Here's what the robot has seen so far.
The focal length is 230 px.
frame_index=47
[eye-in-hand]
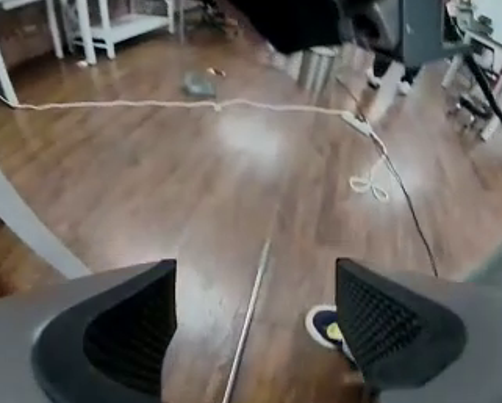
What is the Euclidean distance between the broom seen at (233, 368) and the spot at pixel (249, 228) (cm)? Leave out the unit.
42.8
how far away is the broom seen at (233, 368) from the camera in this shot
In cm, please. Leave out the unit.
56.9
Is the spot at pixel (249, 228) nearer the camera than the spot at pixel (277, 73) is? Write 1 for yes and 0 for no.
1
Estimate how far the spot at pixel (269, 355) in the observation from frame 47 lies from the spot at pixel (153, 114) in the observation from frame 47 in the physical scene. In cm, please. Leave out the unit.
116.5
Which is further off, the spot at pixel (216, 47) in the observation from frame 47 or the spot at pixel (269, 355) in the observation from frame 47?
spot at pixel (216, 47) in the observation from frame 47
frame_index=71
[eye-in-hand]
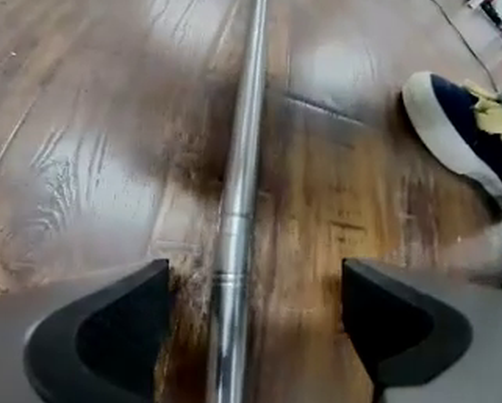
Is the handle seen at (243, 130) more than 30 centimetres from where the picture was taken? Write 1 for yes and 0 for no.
0
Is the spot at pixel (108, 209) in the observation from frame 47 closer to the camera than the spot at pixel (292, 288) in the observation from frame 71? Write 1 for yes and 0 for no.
0
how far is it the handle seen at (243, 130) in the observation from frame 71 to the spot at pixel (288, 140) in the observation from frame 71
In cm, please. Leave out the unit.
3.4
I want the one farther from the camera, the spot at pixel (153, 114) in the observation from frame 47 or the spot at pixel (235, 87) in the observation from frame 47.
spot at pixel (235, 87) in the observation from frame 47
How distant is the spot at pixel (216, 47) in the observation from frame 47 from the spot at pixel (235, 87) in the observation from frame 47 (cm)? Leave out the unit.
83.3
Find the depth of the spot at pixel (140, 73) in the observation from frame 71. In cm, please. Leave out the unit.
12.9
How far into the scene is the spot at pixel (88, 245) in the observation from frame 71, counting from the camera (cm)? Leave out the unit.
10.1
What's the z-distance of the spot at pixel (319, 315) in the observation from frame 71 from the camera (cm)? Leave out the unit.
12.8
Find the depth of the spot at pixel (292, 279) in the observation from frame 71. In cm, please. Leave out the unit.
12.9
